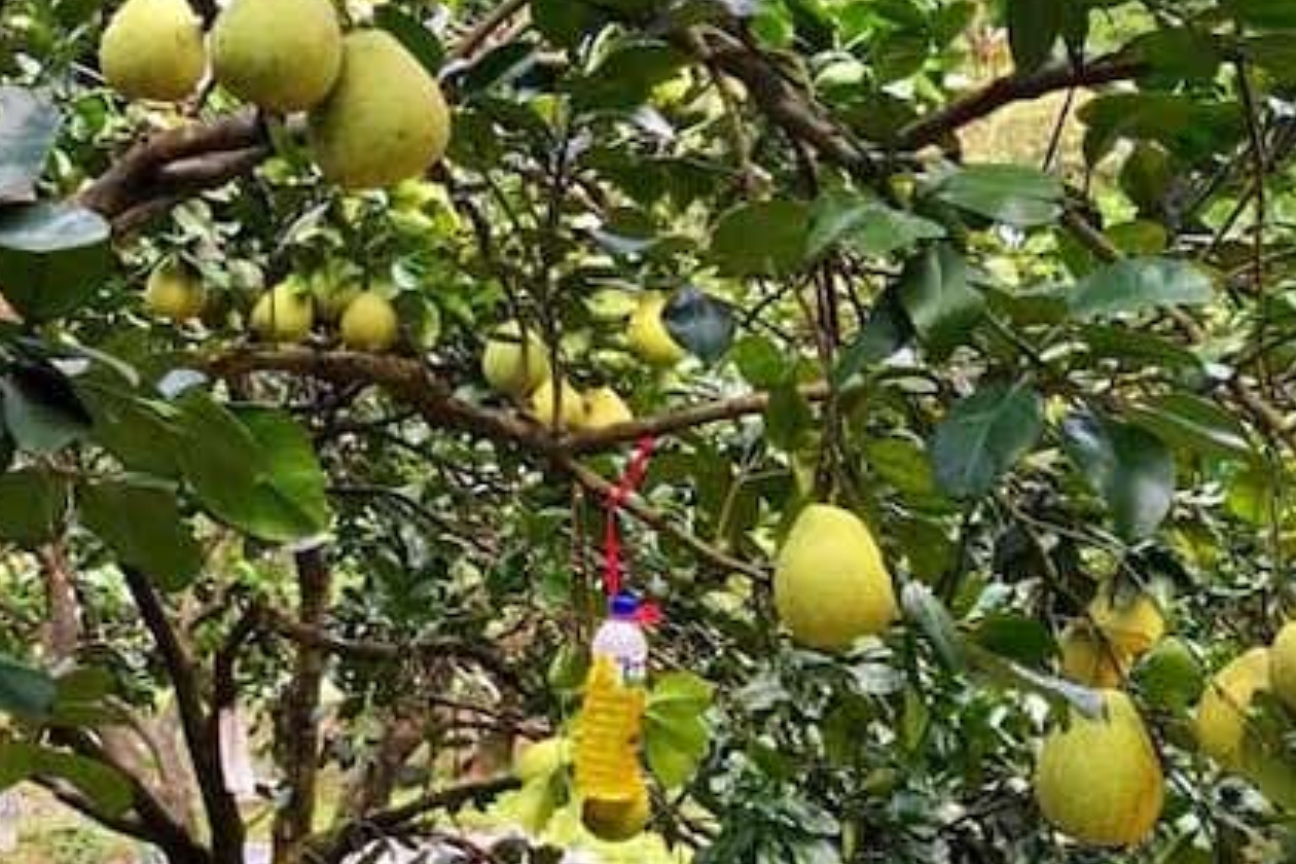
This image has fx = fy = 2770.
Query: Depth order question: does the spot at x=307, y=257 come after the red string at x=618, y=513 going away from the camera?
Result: Yep
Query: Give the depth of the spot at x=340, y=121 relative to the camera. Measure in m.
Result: 1.776 m
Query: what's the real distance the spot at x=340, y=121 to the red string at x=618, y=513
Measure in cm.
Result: 86.5 cm
